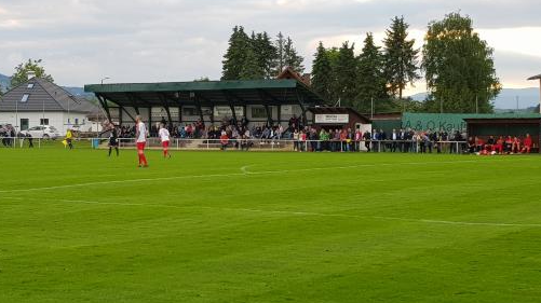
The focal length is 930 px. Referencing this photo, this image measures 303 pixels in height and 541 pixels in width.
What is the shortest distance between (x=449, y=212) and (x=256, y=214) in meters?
3.56

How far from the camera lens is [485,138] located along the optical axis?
59962 millimetres

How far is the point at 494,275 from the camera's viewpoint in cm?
1045

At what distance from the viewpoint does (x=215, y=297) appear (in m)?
9.16

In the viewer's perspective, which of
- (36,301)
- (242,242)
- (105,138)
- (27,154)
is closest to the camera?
(36,301)

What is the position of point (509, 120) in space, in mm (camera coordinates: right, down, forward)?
(15036, -1971, 59160)

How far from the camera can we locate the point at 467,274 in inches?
413

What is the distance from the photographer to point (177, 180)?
25879 mm

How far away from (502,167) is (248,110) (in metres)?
44.5

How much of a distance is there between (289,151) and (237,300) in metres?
55.2

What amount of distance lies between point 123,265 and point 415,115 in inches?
2316

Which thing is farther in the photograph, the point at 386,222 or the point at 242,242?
the point at 386,222

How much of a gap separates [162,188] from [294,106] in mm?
52989

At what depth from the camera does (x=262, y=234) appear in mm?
13950

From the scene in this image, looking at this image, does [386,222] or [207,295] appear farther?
[386,222]

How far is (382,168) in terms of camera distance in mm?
33407

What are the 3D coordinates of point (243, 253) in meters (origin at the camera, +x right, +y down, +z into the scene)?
(-0.35, 1.31, 11.93)

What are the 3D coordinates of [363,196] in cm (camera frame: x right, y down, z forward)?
(204, 100, 2057)

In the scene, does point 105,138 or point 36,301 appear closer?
point 36,301

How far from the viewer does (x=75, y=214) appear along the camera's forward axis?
16789 millimetres

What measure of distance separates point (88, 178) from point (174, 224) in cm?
1251

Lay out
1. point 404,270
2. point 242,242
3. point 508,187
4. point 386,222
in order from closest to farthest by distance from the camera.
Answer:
1. point 404,270
2. point 242,242
3. point 386,222
4. point 508,187

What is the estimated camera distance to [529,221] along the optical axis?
51.8 feet
